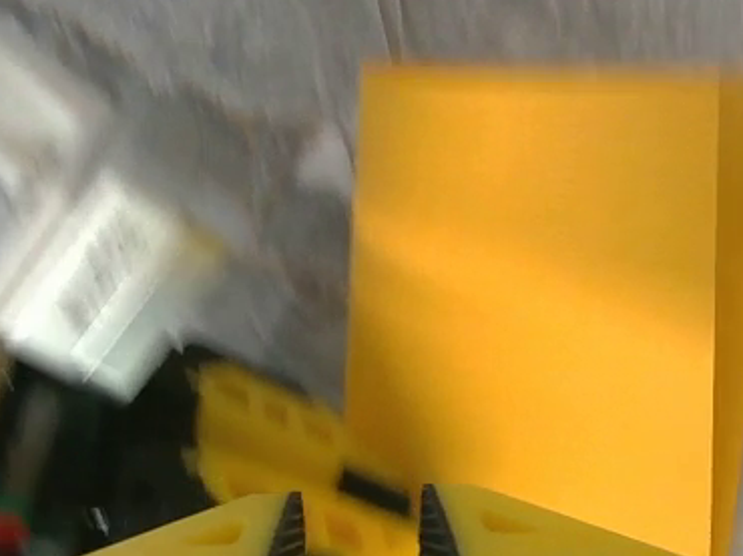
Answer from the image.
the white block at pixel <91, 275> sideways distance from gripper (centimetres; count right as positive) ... -4.2
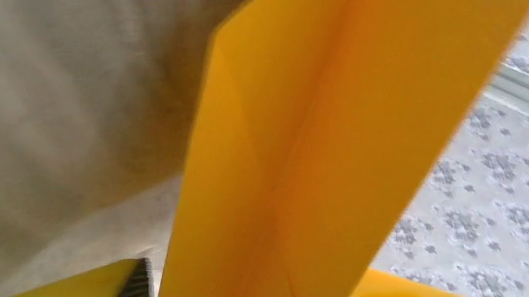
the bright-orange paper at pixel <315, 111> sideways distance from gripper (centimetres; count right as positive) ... 2.0
